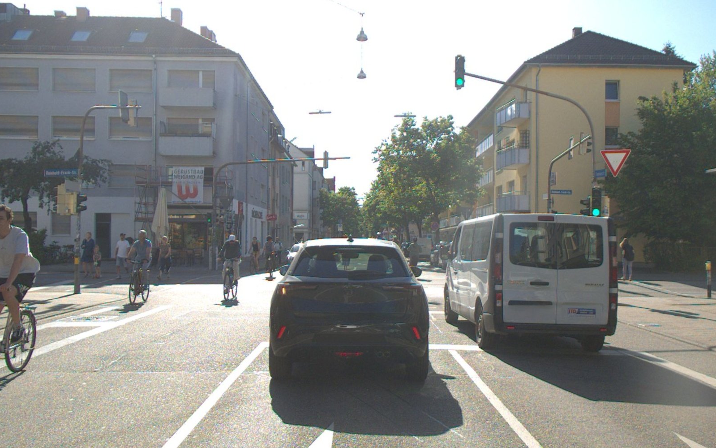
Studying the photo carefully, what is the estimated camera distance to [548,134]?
148 ft

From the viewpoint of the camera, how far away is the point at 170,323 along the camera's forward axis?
13617 millimetres

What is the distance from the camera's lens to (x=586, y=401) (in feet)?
23.2

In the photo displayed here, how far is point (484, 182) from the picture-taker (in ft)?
204

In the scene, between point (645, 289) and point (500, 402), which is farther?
point (645, 289)

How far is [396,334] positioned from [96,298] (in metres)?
14.5

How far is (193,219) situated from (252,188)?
1102 centimetres

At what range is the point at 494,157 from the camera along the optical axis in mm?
57648

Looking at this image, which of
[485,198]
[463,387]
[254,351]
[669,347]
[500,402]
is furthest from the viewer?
[485,198]

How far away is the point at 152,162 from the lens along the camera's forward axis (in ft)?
147

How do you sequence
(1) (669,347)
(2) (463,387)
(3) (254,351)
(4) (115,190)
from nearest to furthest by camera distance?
(2) (463,387) → (3) (254,351) → (1) (669,347) → (4) (115,190)

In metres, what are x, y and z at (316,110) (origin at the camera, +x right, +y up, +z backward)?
(-2.55, 6.69, -44.97)

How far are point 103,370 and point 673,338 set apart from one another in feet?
30.7

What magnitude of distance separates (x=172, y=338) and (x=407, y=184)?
46020 mm

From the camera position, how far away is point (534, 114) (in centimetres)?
4504

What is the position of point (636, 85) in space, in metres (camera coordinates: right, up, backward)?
(17.47, 8.25, -45.03)

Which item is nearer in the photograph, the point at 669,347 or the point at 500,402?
the point at 500,402

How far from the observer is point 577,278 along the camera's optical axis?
9946 mm

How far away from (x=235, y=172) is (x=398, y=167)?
47.2ft

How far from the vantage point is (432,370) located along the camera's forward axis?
25.4 ft

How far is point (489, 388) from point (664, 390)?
76.7 inches

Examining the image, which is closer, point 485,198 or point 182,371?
point 182,371

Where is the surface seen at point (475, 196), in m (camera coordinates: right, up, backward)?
(9.18, 2.09, -56.36)
